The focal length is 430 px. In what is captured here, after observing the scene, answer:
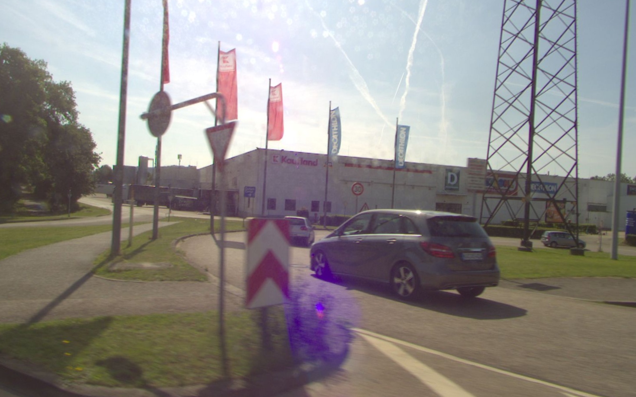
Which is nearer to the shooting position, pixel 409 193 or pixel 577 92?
pixel 577 92

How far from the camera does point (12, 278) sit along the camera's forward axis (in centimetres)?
832

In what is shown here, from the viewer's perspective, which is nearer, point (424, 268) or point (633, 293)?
point (424, 268)

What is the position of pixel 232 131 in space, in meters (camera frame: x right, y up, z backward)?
(-0.92, 0.69, -4.52)

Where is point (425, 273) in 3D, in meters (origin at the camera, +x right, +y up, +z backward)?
(1.70, -1.14, -6.84)

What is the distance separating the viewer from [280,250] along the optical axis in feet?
12.6

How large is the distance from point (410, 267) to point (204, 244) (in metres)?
13.0

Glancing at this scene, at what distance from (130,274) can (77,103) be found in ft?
176

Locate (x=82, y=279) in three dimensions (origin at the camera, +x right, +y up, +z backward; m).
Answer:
(-4.62, -1.52, -8.13)

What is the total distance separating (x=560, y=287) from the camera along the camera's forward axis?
32.3 ft

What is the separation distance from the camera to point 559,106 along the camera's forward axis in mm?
33806

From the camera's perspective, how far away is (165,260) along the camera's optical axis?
1063 cm

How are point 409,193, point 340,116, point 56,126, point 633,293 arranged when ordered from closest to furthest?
point 633,293
point 340,116
point 56,126
point 409,193

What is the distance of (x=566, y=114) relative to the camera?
105 feet

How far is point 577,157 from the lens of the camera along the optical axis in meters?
32.3

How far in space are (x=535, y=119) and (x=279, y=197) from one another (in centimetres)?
3504

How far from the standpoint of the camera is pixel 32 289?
287 inches

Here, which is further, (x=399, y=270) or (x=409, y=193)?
(x=409, y=193)

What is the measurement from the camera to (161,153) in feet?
60.4

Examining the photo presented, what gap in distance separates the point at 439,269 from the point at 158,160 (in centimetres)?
1488

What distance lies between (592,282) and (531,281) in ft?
4.20

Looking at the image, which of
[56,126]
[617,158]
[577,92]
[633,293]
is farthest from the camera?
[56,126]

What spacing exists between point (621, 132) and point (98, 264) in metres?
22.2
